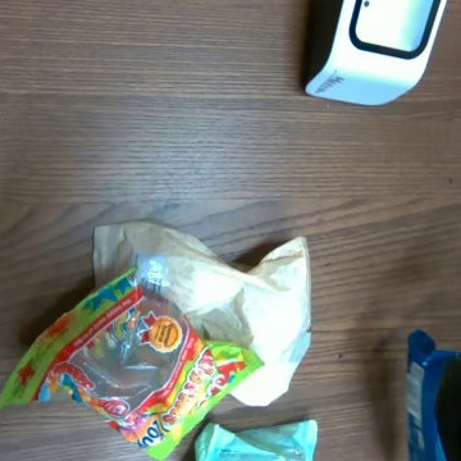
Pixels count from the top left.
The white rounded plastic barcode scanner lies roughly 32.3 cm from the fingertips.
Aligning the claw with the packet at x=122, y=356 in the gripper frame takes 6.2 cm left and 13.5 cm down.
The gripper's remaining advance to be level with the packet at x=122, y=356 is 15.3 cm.
